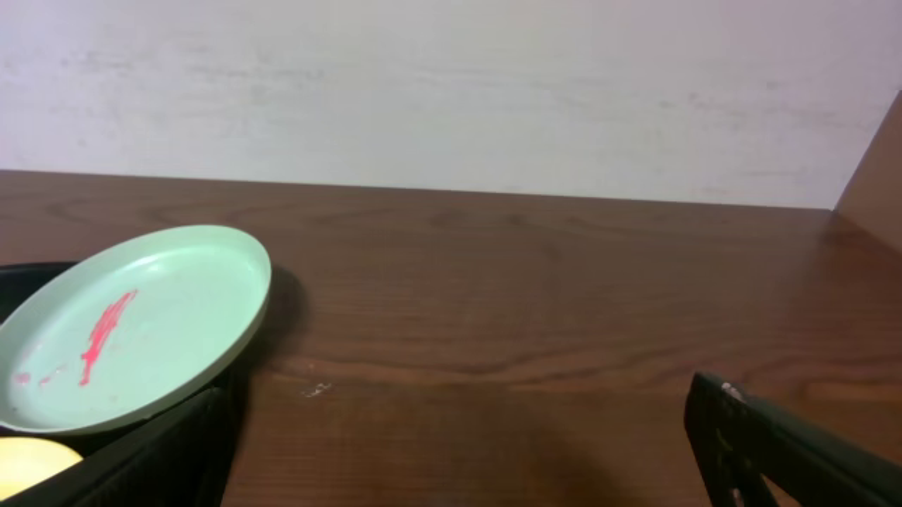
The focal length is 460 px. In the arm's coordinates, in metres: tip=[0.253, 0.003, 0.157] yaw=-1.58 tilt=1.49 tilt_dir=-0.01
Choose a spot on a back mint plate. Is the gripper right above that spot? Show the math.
Back mint plate: pixel (134, 327)
Going straight down, the gripper lands: below the image
Error right in the image ≈ -0.224 m
Error up in the image ≈ 0.195 m
Image right, in the arm's axes = (cos(yaw), sin(yaw)) = (cos(-1.58), sin(-1.58)) = (-0.009, -1.000)
Image up, in the arm's axes = (-sin(yaw), cos(yaw)) = (1.000, -0.009)
Move = error right × image right + error up × image up = -0.224 × (-0.009, -1.000) + 0.195 × (1.000, -0.009) = (0.197, 0.222) m
Goal = tip + move = (0.253, 0.003) + (0.197, 0.222) = (0.450, 0.225) m
Distance to move = √(0.197² + 0.222²) = 0.297 m
Lined up (within 0.02 m)? 0.297 ≥ 0.02, so no
